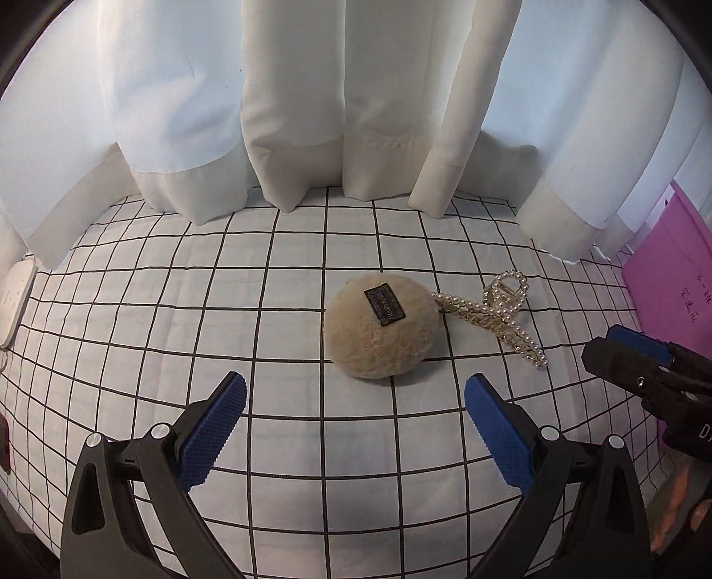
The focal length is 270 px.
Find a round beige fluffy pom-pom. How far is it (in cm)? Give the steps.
Pixel: (367, 348)
Endpoints: (323, 320), (435, 331)
Size in pixels = √((435 - 323)² + (331 - 320)²) = 113 px
Physical size ≈ 6.9 cm
Distance from the camera = focal length · physical size / size in pixels = 270 · 6.9 / 113 = 16.5 cm
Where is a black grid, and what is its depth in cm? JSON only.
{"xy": [337, 477], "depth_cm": 14.2}
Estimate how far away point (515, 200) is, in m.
0.307
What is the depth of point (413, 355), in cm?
15.8
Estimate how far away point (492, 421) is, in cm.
8.3
